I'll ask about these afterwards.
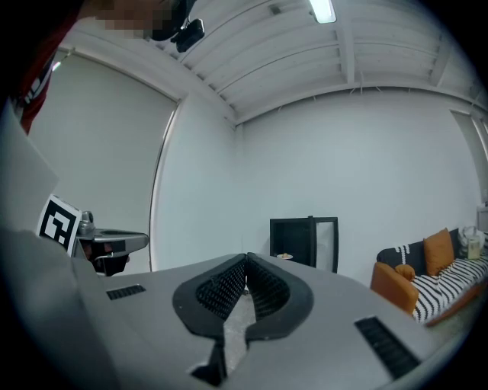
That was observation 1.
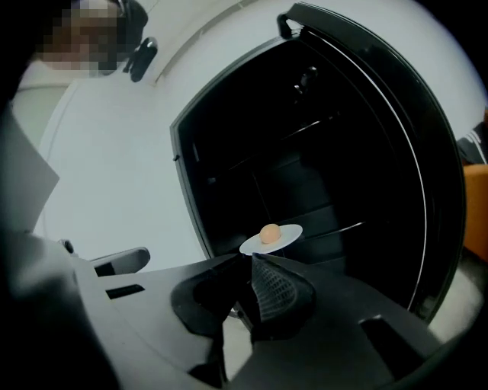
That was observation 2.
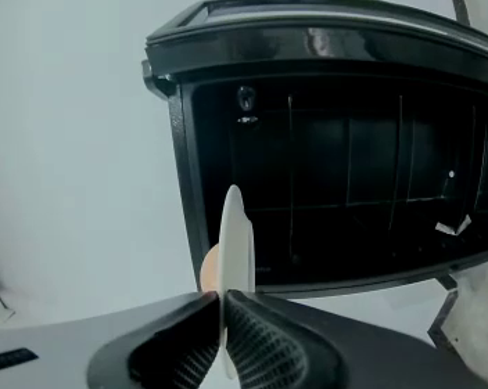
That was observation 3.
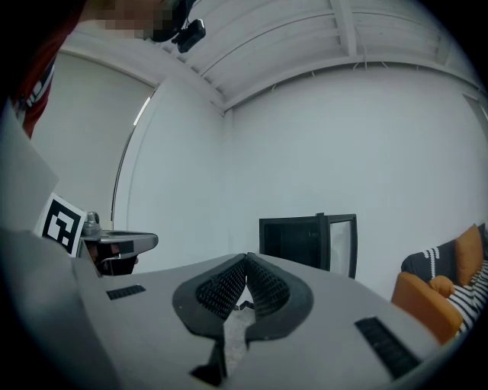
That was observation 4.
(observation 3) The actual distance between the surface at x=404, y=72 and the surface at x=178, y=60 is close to 1.0 ft.
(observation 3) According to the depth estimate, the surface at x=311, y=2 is 1.3 ft from the camera.
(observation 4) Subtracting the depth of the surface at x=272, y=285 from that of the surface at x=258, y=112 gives 4.4 ft.
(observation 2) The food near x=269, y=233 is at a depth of 0.8 ft.
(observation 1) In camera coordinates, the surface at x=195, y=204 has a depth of 4.0 ft.
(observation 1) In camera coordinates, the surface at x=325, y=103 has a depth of 4.2 ft.
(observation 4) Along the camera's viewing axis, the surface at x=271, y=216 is 3.5 ft out.
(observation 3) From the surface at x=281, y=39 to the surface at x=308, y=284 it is 1.2 ft.
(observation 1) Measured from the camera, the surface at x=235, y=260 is 0.3 ft away.
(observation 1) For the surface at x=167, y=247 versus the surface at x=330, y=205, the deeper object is the surface at x=330, y=205.
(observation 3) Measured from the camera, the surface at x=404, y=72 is 0.8 ft away.
